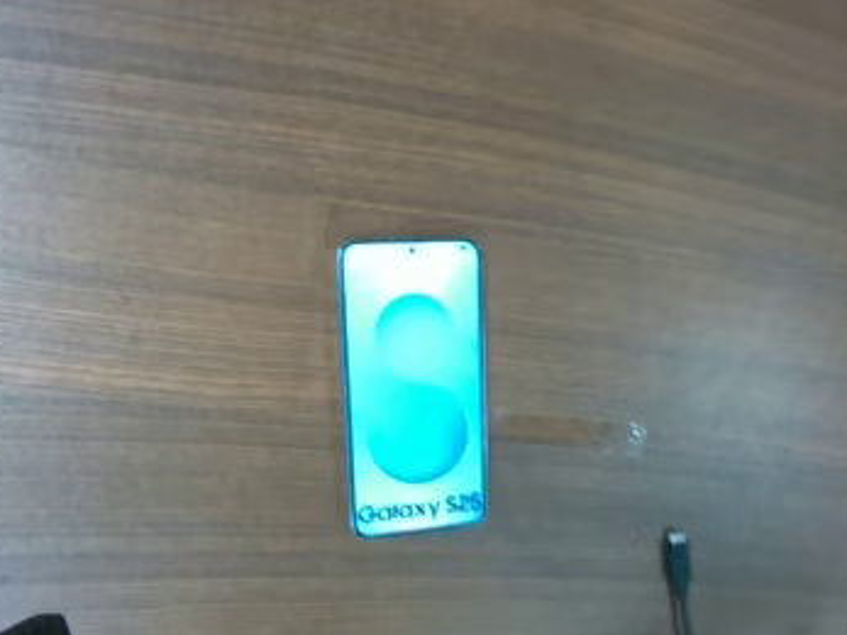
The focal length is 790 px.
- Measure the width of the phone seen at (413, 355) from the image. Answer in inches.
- 2.7 inches
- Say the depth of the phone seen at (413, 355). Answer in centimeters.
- 38.8 centimeters
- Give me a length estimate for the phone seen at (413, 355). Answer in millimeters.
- 145 millimeters
